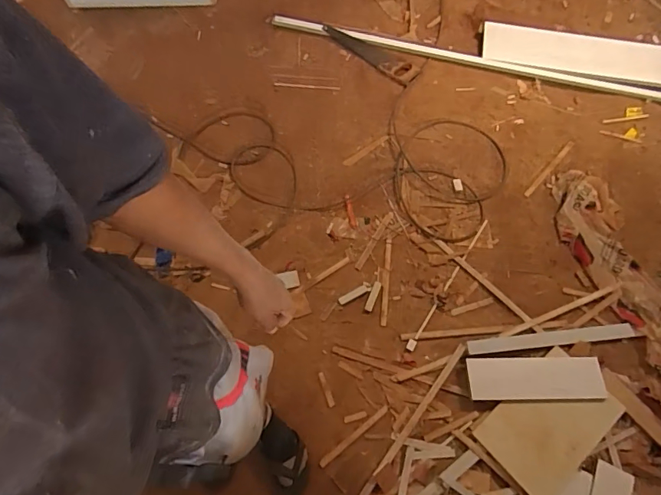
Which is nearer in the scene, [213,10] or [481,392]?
[481,392]

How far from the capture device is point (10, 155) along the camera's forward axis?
172mm

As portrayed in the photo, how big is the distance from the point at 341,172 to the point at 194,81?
2.120 feet

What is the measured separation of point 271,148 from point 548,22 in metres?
1.234

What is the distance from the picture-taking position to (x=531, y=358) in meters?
1.215

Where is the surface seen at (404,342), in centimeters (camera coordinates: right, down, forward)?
(20.9, 26.8, 126.0)

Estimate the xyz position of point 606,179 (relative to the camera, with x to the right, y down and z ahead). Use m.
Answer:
(0.930, -0.229, 1.502)

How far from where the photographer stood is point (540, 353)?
1.231 metres

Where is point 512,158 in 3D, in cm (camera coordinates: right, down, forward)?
(62.7, -30.5, 153.4)

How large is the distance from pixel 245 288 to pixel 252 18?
1.504m

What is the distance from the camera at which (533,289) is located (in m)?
1.332

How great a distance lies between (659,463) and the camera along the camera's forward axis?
1137 millimetres

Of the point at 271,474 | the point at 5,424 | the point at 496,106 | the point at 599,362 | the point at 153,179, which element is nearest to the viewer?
the point at 5,424

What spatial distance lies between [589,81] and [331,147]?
100.3cm

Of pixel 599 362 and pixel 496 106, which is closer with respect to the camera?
pixel 599 362

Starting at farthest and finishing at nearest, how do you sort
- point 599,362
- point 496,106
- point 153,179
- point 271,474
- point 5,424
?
point 496,106 → point 599,362 → point 271,474 → point 153,179 → point 5,424

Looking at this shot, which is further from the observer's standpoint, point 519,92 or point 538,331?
point 519,92

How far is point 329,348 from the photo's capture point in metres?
1.250

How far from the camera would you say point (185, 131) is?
1534 mm

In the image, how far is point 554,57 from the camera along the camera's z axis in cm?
168.0

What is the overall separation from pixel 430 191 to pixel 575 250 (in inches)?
18.97

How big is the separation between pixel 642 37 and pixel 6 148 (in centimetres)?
215.4

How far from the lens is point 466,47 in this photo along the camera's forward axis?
68.05 inches
